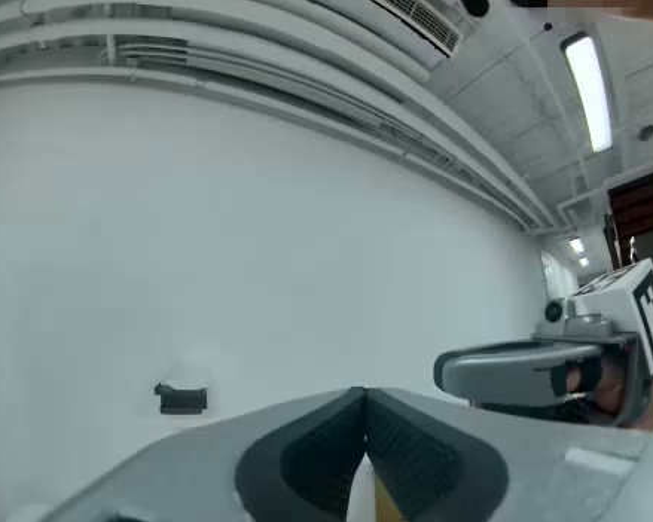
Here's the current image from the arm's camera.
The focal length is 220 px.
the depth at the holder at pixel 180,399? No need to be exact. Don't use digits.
Six hundred thirty-three millimetres.

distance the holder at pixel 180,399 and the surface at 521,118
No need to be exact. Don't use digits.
Two thousand seven hundred ninety-four millimetres.

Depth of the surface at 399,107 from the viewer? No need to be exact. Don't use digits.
One thousand one hundred thirty millimetres.

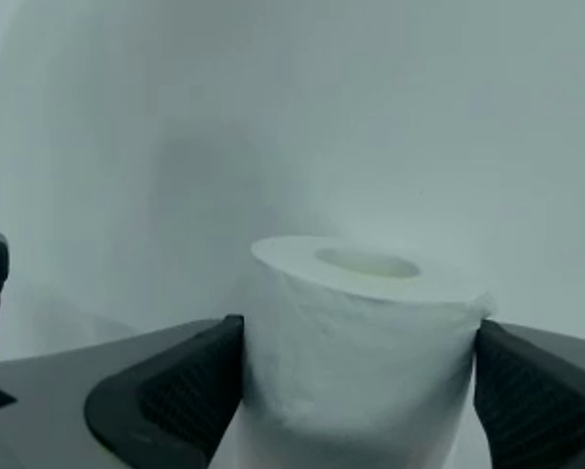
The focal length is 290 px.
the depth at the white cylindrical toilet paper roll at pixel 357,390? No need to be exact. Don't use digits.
Sixty-nine millimetres.

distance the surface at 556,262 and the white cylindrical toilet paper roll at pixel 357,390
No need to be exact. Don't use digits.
One hundred eighteen millimetres.

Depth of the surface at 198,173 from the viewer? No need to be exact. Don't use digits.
One hundred ninety millimetres.

